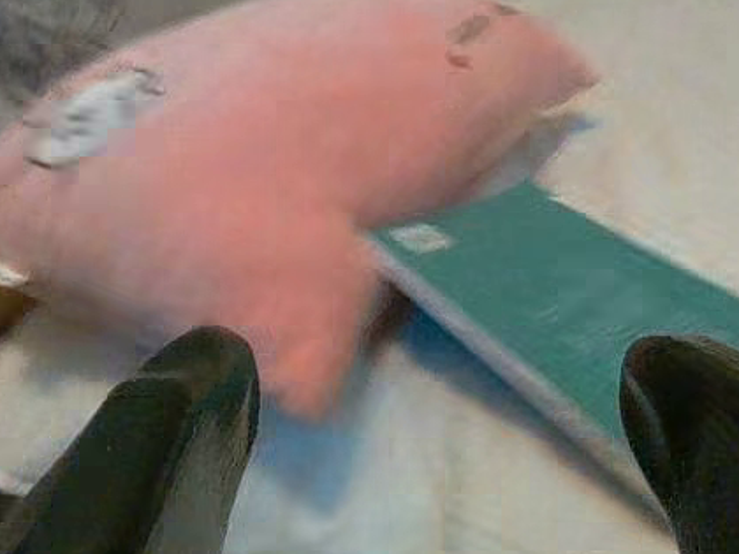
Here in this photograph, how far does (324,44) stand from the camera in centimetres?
42.9

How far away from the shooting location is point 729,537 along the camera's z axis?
2.99 inches

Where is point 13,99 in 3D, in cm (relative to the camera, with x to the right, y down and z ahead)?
(-25.0, -12.4, 50.8)

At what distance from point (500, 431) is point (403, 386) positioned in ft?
0.186

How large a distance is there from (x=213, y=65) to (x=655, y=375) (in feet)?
1.241

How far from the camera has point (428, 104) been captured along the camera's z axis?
1.344 feet

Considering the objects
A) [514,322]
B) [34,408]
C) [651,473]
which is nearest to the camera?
[651,473]

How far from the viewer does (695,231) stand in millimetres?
432

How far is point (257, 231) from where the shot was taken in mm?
330

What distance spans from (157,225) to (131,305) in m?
0.039

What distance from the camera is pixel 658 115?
1.879ft

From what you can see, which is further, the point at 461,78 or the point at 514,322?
the point at 461,78

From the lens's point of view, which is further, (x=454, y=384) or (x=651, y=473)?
(x=454, y=384)

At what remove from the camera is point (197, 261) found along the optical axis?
0.323 metres

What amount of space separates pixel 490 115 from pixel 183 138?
19.1cm

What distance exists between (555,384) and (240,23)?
30.6cm

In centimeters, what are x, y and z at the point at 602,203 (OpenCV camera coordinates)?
(15.4, -4.9, 47.1)

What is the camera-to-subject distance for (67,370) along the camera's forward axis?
419mm

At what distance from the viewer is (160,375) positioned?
0.081 meters

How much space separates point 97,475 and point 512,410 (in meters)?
0.290

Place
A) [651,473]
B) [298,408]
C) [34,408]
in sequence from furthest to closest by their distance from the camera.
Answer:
1. [34,408]
2. [298,408]
3. [651,473]

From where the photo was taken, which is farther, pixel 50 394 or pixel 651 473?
pixel 50 394

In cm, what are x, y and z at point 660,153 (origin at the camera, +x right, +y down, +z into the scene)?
(21.3, -9.0, 51.9)
